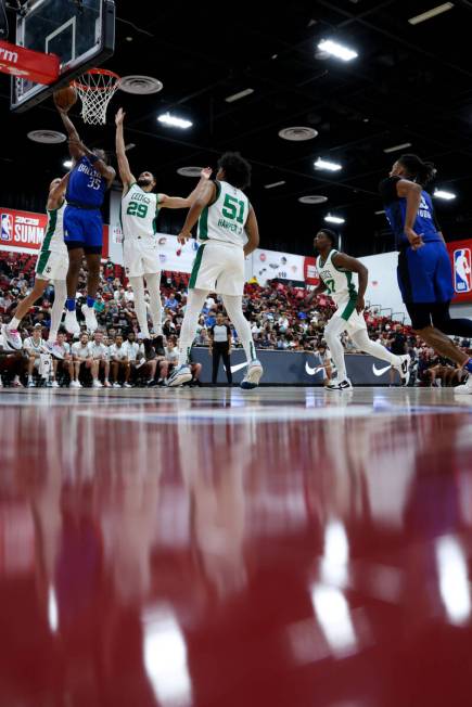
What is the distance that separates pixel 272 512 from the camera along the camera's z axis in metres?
0.64

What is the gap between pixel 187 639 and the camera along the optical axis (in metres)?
0.30

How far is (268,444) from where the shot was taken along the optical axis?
4.52ft

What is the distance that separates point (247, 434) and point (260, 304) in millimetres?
18664

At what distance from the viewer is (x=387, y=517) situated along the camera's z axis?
1.96ft

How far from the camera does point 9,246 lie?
58.4 feet

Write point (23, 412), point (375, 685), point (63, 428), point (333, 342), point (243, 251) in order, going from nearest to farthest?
point (375, 685) < point (63, 428) < point (23, 412) < point (243, 251) < point (333, 342)

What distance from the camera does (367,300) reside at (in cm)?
2709

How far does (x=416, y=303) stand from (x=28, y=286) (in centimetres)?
1267

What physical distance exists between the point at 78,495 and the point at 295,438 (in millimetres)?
836

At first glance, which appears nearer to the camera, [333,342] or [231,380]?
[333,342]

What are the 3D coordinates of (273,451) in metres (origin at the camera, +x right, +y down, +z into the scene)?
(0.07, 0.19, 1.23)

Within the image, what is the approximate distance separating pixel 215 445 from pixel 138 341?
10946 mm

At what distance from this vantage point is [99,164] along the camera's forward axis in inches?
223

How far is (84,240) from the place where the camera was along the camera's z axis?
5.64 m

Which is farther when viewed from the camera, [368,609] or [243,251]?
[243,251]

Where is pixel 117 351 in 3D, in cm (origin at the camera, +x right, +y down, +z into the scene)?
(-210, -3, 1152)

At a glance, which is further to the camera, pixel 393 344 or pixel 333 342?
pixel 393 344

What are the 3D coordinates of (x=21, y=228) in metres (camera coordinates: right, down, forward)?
(-5.94, -3.47, 17.95)

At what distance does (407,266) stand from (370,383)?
12.1 m

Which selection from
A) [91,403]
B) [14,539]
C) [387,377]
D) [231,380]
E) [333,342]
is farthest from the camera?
[387,377]

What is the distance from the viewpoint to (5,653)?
285 mm

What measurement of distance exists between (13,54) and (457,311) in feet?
67.2
